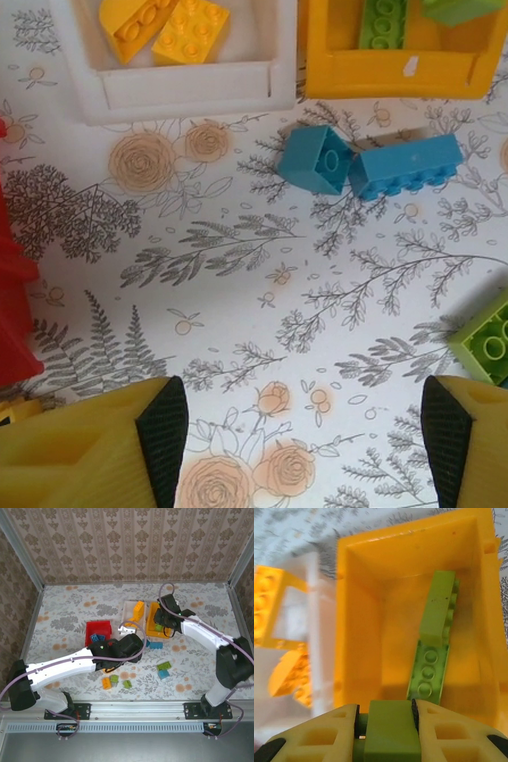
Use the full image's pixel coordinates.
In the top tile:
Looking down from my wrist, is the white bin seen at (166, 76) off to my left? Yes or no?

Yes.

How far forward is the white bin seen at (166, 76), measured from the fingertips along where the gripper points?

7.3 inches.

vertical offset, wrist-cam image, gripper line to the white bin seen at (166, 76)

Up 1.8 inches.

